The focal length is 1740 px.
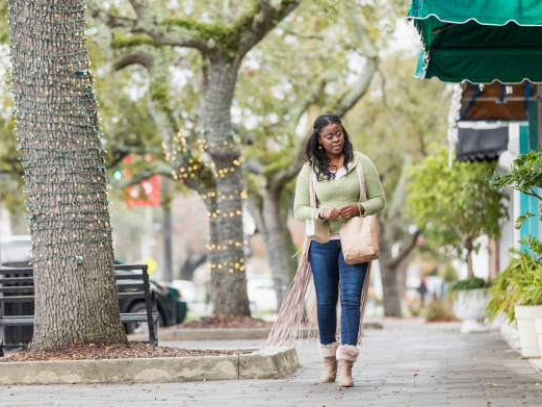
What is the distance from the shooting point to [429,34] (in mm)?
15178

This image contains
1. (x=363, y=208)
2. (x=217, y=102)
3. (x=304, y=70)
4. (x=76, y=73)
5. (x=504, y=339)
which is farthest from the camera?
(x=304, y=70)

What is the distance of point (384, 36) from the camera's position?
38715 mm

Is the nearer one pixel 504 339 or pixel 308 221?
pixel 308 221

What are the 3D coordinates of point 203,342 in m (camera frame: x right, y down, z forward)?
(-0.96, 1.99, 24.85)

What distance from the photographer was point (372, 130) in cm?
5454

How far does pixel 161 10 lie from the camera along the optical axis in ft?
106

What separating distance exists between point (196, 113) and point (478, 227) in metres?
10.3

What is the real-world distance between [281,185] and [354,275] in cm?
3140

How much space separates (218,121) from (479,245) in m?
6.15

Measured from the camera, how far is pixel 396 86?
53.7 metres

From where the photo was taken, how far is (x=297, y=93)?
43007 mm

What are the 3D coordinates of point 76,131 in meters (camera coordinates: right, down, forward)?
(-1.65, -0.61, 14.77)

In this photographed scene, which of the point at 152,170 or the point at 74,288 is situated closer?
the point at 74,288

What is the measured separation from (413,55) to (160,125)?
27.1 meters

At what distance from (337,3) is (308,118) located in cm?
2000

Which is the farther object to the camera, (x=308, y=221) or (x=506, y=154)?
(x=506, y=154)

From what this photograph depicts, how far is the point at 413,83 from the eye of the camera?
53.9 meters

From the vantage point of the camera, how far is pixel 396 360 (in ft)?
55.5

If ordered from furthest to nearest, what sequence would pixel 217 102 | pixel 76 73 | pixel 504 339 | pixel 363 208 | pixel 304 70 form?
pixel 304 70 > pixel 217 102 > pixel 504 339 > pixel 76 73 > pixel 363 208

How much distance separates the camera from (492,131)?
90.3 feet

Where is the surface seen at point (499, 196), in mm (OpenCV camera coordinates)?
(3953, -126, 30071)

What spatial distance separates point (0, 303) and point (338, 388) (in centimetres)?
612
